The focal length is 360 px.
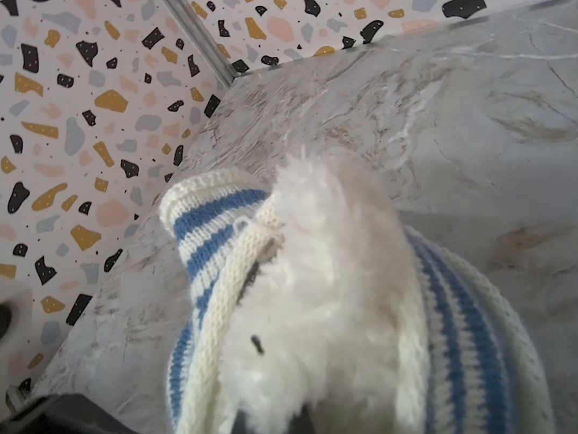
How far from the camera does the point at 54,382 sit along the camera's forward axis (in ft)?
1.826

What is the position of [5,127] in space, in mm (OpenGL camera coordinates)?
(-472, 140, -571)

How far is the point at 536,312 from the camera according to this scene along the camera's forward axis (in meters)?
0.293

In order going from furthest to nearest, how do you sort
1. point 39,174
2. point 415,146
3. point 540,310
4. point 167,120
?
point 167,120 → point 39,174 → point 415,146 → point 540,310

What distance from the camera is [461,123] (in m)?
0.426

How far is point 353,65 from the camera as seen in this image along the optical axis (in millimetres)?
604

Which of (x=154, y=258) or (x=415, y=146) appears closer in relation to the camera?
(x=415, y=146)

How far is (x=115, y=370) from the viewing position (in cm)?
50.0

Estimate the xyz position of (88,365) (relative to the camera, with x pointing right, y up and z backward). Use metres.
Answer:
(-0.296, -0.203, -0.535)

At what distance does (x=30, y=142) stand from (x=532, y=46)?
2.481ft

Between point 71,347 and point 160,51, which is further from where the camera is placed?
point 160,51

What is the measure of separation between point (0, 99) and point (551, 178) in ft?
2.495

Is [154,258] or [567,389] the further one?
[154,258]

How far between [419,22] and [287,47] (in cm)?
26.7

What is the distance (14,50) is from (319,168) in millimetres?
709

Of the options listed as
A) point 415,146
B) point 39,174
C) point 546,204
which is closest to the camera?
point 546,204

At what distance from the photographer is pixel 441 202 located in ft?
1.260

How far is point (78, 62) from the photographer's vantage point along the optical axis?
63.8 cm

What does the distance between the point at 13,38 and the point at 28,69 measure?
1.88 inches

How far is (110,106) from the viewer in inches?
27.09

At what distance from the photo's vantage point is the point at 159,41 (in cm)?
74.4

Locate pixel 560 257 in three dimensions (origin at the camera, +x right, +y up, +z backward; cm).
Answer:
(21.6, -2.9, -30.4)

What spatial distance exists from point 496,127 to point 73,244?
0.696 meters
